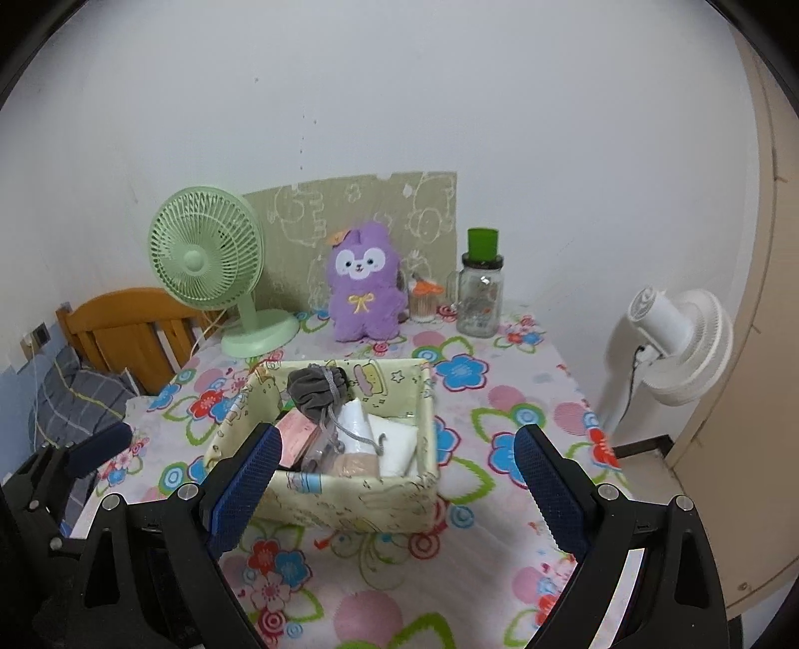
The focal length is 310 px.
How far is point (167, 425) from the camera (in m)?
0.374
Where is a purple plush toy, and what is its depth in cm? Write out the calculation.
Position in the image: (361, 287)
Endpoints: (329, 283), (397, 279)
Apparent size = sqrt((397 - 329)^2 + (283 - 279)^2) = 68 px
Actual size: about 12.4 cm
Distance from the camera = focal length * actual size / apparent size = 310 * 12.4 / 68 = 56.5 cm
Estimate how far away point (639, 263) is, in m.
0.570
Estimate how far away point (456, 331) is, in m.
0.560
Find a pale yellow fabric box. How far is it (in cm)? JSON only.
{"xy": [349, 502], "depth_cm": 21.1}
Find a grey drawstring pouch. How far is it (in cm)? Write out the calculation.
Position in the image: (316, 394)
Endpoints: (300, 368), (338, 408)
Apparent size = sqrt((338 - 300)^2 + (408 - 368)^2) = 55 px
Actual size: about 5.4 cm
Distance from the camera = focal length * actual size / apparent size = 310 * 5.4 / 55 = 30.4 cm
